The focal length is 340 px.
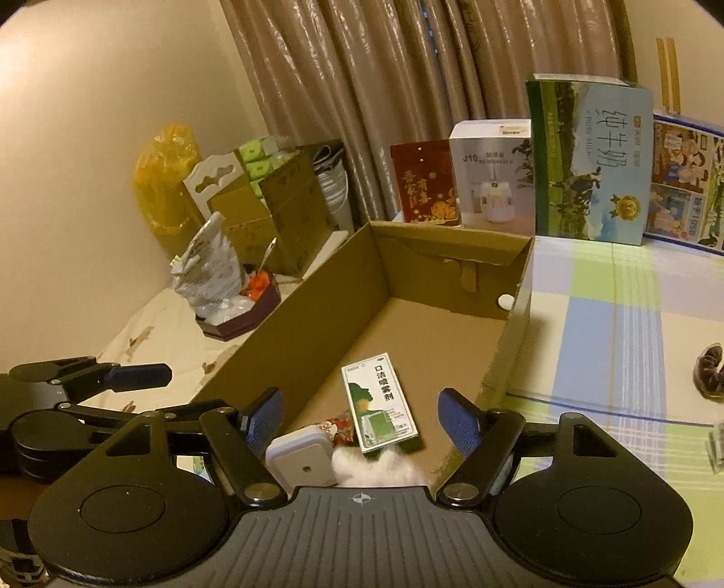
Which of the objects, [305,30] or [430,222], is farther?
[305,30]

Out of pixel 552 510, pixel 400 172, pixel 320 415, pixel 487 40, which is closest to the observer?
pixel 552 510

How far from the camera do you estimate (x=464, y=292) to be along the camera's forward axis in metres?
0.420

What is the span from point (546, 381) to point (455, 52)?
132.7 centimetres

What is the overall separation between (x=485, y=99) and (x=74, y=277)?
6.218 feet

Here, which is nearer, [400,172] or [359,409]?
[359,409]

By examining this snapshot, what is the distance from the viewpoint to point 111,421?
0.126m

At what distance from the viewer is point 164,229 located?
130.5cm

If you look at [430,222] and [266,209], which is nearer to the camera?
[430,222]

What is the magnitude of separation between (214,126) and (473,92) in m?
1.339

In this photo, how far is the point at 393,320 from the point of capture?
0.472 metres

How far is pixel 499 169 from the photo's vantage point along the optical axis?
0.480 meters

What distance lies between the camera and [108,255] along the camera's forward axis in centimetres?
120.1

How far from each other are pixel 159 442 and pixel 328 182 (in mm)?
1507

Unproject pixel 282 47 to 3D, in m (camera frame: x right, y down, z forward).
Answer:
(-0.402, -1.359, 1.308)

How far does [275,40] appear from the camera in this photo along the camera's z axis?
4.222ft

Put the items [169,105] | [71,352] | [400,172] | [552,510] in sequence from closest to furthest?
[552,510] → [400,172] → [71,352] → [169,105]

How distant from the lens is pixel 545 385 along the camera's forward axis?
33.3cm

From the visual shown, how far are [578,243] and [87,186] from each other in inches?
66.68

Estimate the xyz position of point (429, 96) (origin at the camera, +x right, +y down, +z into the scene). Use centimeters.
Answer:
(29.9, -94.5, 124.0)

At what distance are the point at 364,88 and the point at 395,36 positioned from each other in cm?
29.6

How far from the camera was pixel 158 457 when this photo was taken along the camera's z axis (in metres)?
0.061

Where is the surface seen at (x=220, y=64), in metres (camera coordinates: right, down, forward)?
(-0.802, -1.422, 1.431)
